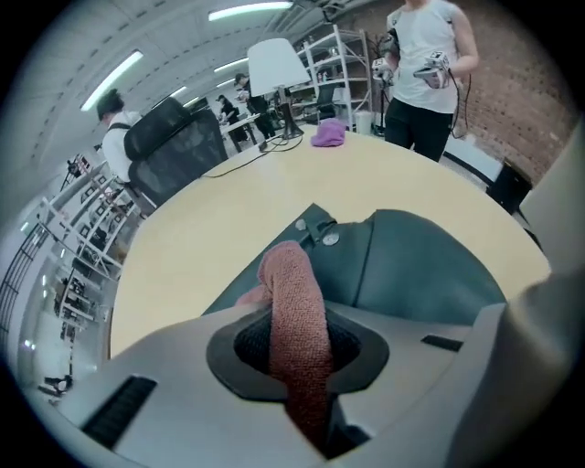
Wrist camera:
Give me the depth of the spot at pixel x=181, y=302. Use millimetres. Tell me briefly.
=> The depth is 182 millimeters.
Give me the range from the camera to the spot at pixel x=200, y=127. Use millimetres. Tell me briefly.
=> The depth is 477 millimeters.
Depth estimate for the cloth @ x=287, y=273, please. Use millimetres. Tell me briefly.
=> Roughly 91 millimeters from the viewpoint.
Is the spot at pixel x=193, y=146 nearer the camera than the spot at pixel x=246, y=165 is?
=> No
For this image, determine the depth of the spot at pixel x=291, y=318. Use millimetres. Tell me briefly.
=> About 71 millimeters from the camera.
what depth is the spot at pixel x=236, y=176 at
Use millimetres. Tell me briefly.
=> 400 millimeters from the camera.
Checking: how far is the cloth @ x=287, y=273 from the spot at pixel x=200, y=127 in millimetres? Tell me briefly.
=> Just about 765 millimeters.
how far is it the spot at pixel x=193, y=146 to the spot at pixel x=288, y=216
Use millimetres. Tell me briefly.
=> approx 650 millimeters
